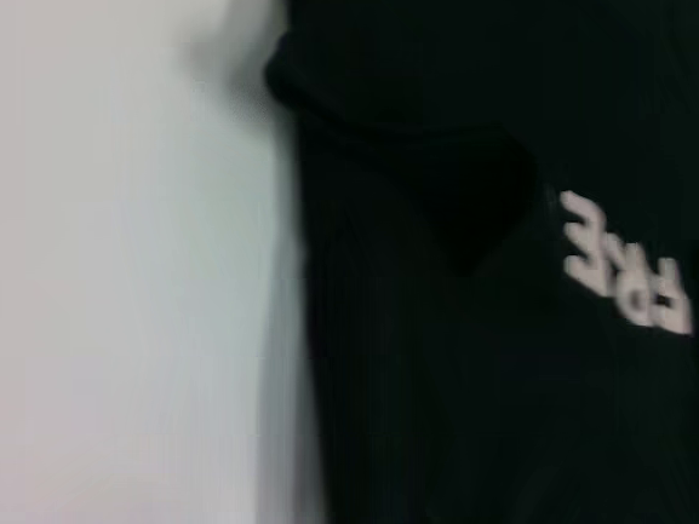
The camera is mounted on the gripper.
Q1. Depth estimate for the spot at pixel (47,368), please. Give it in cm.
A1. 19.0

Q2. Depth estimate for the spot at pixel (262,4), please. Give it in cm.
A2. 28.2

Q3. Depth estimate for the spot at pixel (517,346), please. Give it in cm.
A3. 31.3

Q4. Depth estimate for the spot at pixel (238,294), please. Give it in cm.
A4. 23.5

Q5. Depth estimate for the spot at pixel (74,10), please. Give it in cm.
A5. 22.7

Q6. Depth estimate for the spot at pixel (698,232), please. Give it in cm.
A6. 46.6

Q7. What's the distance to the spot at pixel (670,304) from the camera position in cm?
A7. 41.6

